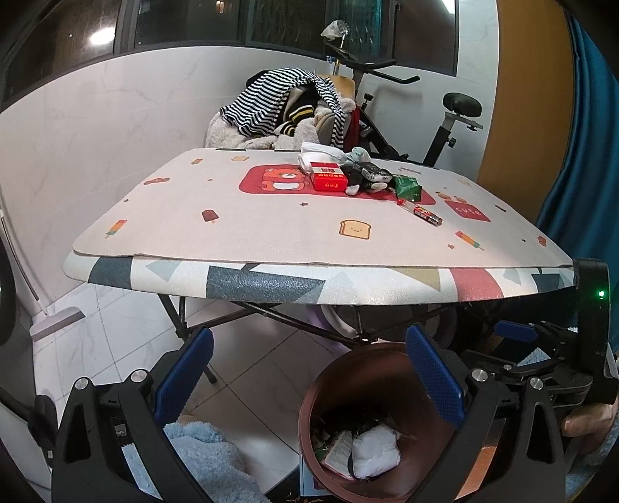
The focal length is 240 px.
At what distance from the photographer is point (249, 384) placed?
592mm

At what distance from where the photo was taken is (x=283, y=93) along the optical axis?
0.80m

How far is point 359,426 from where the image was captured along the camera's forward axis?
386 mm

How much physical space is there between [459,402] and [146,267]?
0.29 m

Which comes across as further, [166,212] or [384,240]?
[166,212]

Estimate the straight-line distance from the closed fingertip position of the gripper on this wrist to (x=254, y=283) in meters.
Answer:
0.11

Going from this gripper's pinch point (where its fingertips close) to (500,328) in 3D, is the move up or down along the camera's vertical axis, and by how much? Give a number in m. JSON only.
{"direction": "down", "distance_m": 0.049}

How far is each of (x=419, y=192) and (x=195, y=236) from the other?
0.39 m

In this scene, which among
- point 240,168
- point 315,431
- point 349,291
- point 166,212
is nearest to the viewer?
point 349,291

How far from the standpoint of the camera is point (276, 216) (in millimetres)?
317

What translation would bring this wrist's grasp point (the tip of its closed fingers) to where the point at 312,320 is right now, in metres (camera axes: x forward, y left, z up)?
(0.448, -0.012, -0.122)

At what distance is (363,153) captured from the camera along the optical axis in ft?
1.74

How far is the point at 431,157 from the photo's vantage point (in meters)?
1.00

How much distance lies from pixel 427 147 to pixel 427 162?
263 millimetres

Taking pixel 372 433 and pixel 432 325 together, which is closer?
pixel 372 433

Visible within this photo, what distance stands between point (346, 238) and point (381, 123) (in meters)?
1.42

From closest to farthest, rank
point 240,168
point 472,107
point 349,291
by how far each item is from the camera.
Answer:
point 349,291 < point 240,168 < point 472,107

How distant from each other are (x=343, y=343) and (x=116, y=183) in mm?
1103

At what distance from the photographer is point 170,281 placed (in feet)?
0.72

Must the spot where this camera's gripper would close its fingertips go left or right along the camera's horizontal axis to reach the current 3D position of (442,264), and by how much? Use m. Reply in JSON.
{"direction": "right", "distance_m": 0.162}

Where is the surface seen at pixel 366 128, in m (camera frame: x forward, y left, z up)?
(1.161, -0.324, 0.720)

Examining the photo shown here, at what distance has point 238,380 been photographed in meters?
0.59

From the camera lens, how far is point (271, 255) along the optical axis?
0.25 metres

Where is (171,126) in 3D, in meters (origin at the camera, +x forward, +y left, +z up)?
(0.845, 0.631, 0.605)

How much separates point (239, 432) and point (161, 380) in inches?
23.22

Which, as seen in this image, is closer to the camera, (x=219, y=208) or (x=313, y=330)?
(x=219, y=208)

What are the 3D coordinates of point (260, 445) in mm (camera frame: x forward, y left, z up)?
(452, 118, -469)
